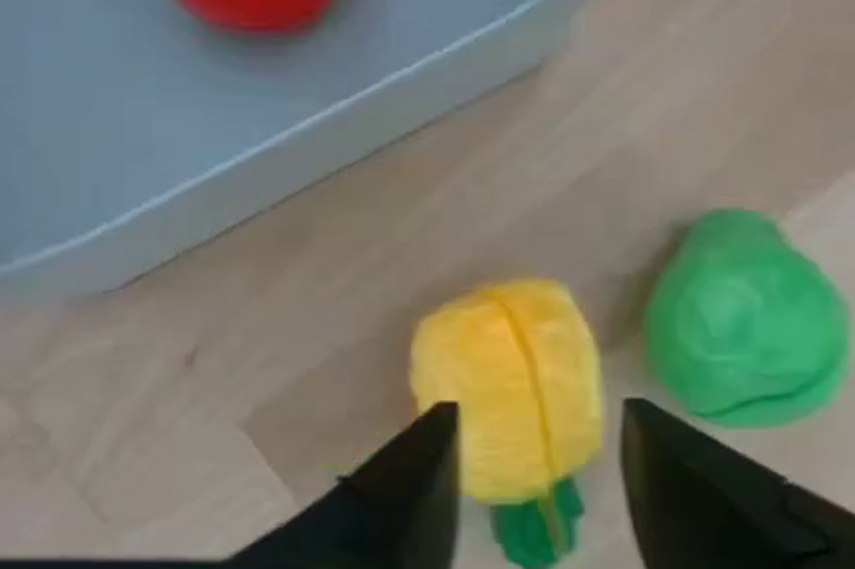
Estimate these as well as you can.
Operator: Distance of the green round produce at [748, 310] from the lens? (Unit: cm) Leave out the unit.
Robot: 16.3
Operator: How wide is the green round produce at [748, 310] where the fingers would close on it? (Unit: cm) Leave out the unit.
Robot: 5.6
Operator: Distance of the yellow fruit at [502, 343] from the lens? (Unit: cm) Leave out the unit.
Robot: 16.5
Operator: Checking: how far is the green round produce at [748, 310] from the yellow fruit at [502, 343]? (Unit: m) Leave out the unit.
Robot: 0.063
